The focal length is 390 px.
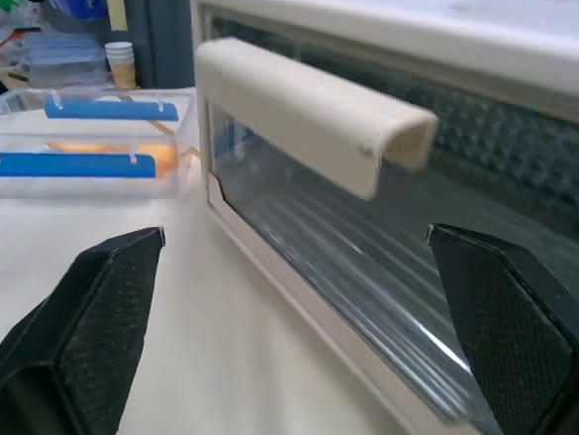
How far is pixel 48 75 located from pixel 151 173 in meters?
0.79

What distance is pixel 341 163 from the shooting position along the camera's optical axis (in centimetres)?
14.4

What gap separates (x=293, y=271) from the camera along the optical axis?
0.24 meters

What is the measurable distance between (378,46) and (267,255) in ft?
0.47

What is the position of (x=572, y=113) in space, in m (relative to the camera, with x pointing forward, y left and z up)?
(0.123, -0.089, 0.033)

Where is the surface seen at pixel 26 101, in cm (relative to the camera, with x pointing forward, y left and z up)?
(44.5, 30.9, 13.6)

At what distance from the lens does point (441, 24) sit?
0.14m

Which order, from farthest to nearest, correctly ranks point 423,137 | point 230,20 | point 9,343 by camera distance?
point 230,20, point 423,137, point 9,343

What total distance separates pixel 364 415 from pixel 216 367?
91 millimetres

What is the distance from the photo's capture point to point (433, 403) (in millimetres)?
175

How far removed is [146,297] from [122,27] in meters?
1.00

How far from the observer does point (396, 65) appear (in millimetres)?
169

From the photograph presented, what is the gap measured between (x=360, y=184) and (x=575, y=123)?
71 millimetres

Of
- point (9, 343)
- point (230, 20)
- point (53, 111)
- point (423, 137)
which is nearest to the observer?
point (9, 343)

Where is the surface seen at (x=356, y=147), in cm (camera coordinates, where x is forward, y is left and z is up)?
(13.5, -2.3, 2.4)

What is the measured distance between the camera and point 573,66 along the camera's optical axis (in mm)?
113

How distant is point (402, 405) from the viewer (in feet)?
0.60

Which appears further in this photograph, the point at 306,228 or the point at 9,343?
the point at 306,228

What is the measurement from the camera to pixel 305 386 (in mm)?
230

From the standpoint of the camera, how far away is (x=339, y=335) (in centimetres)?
21.5

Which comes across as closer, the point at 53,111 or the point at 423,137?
the point at 423,137

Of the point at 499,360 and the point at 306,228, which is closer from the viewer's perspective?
the point at 499,360
